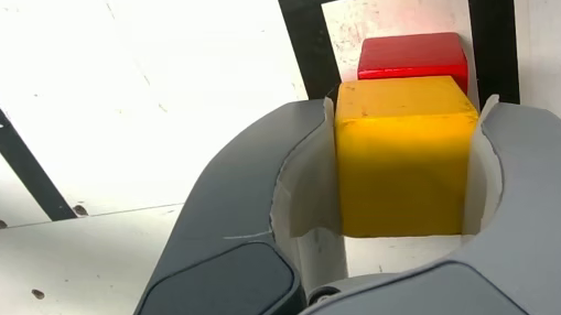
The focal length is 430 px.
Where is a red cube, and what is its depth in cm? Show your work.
Location: (412, 56)
Opposite edges: (361, 50), (467, 62)
Apparent size = sqrt((467 - 361)**2 + (62 - 50)**2) = 107 px
Actual size ~ 4.4 cm
Depth = focal length * actual size / apparent size = 430 * 4.4 / 107 = 17.7 cm
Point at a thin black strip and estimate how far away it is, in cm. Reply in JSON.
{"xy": [24, 161], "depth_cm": 25.1}
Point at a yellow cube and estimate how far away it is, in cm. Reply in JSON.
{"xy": [405, 166], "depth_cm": 11.5}
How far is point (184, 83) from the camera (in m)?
0.213
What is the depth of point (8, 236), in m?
0.286
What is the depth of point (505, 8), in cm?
18.0
